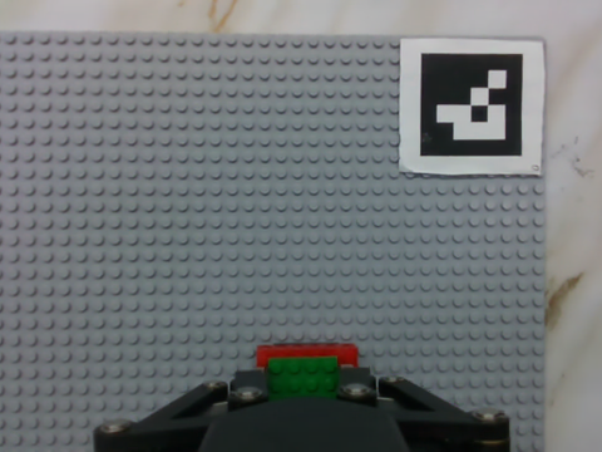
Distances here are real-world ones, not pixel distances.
[request] The point at (365, 294) and the point at (152, 315): distance? No need to be exact. Spell it out.
[reply] ten centimetres
[request] Give me the range from the camera to the point at (237, 231). No need to be exact. Spell it out.
[reply] twenty-eight centimetres
[request] So how far is the point at (501, 148) from the point at (107, 47)? No need to be exact. Spell it out.
[reply] twenty centimetres
[request] Estimate the distance that separates the point at (237, 231) and the point at (341, 352). No need to be exact. Spell it out.
[reply] eight centimetres
